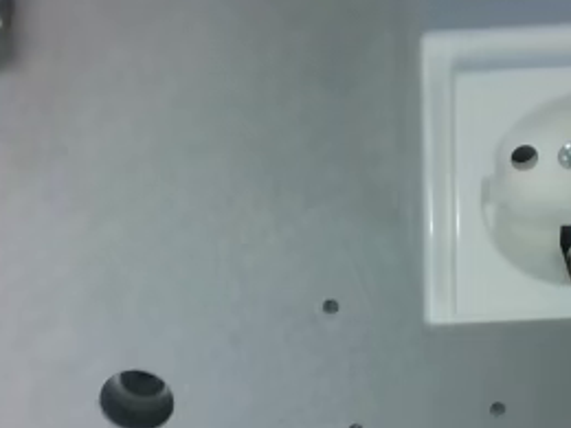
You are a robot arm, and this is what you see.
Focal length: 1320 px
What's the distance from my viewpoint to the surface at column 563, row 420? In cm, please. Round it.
33

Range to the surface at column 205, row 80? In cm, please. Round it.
30

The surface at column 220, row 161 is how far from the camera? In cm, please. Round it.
30

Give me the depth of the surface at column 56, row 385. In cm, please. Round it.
33

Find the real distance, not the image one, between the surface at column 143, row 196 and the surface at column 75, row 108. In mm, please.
25

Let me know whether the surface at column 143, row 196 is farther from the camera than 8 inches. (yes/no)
yes

